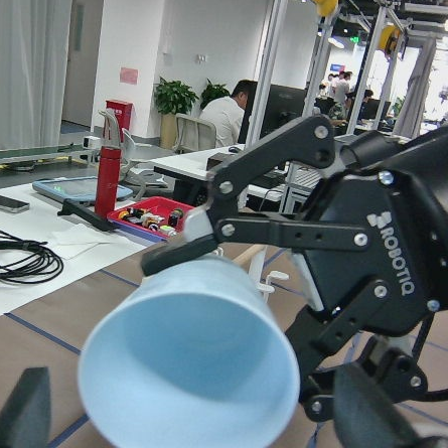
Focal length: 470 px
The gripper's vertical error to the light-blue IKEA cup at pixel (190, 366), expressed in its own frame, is 34 mm down.
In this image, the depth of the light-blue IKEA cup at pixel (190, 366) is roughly 243 mm.
